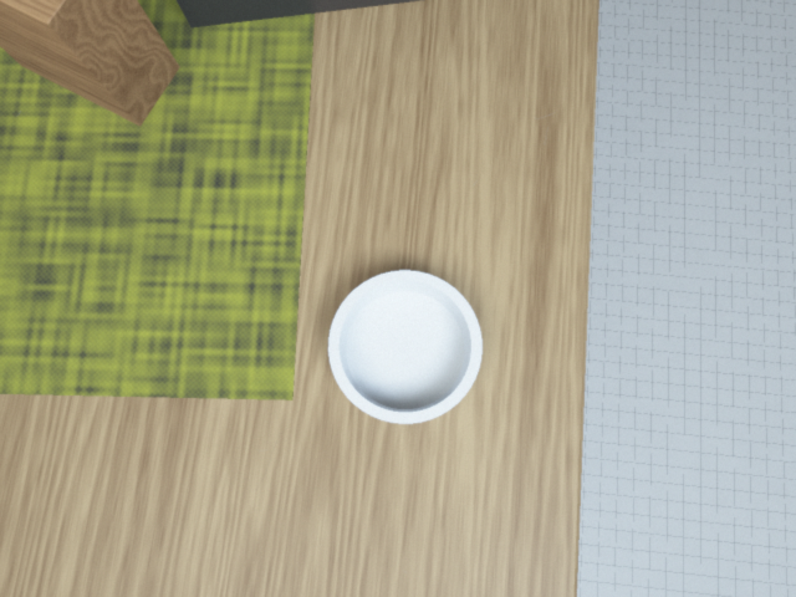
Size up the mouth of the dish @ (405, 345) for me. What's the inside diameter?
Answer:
about 0.057 metres
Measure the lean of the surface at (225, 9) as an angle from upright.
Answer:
about 0°
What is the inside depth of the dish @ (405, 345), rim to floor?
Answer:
about 0.016 metres
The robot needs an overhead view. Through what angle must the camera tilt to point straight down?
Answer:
about 12°
